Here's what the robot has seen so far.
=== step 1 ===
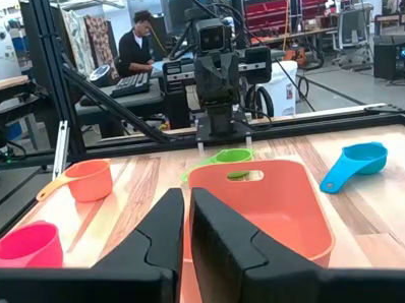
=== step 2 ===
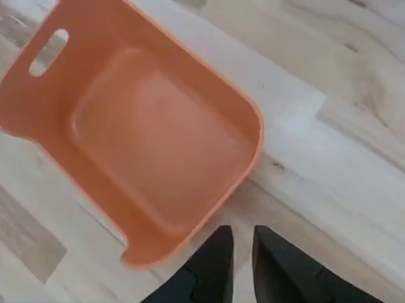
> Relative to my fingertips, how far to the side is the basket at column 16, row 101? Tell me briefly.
179 millimeters to the left, approximately.
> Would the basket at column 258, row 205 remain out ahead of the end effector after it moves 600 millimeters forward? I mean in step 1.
no
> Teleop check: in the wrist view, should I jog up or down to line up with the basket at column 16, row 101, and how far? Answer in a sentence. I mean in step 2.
Nudge it 24 millimeters up.
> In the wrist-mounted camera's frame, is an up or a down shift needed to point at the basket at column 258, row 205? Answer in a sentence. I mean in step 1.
Move the hand down.
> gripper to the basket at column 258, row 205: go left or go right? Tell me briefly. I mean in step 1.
Looks like right.
